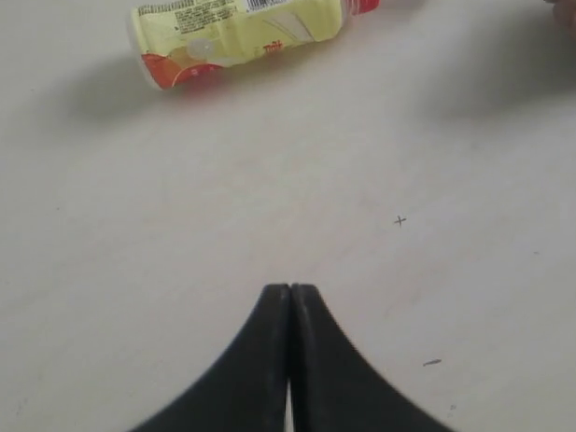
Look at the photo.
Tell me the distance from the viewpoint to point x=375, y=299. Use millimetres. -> Close to 354 mm.
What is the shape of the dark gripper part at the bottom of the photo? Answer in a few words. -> Pointed, like a triangle
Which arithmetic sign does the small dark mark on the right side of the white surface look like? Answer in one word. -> Plus
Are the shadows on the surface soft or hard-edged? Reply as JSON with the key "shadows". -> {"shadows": "soft"}
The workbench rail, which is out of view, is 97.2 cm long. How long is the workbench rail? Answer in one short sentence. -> The workbench rail is 97.2 cm long.
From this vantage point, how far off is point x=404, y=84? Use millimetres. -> Maybe 387 mm.
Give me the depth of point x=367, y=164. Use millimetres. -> Looks like 375 mm.
